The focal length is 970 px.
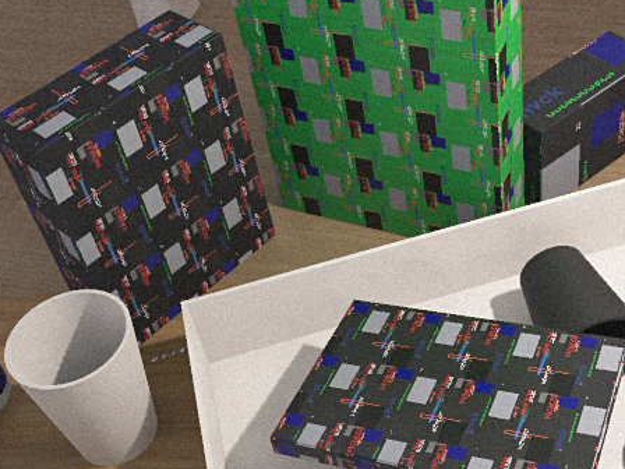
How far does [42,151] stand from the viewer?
0.665 m

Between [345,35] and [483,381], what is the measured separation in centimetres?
27.5

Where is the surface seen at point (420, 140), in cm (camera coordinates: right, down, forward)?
(8.5, -7.4, 76.3)

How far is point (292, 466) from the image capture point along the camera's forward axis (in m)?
0.706

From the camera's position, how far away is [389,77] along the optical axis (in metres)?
0.732

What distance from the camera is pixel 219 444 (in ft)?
2.308

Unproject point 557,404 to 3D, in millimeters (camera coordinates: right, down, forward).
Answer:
(154, 107, 604)

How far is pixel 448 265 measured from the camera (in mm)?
771

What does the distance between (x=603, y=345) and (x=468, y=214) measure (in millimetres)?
196

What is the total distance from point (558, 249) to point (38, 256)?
476mm

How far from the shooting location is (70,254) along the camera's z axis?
751mm

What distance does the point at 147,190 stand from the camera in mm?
747

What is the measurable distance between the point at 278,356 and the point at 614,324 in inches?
10.32

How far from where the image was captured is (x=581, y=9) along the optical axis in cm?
241.2

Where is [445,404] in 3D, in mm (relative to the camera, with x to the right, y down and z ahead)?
(86, 109, 624)

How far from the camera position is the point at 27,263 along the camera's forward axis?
911 mm
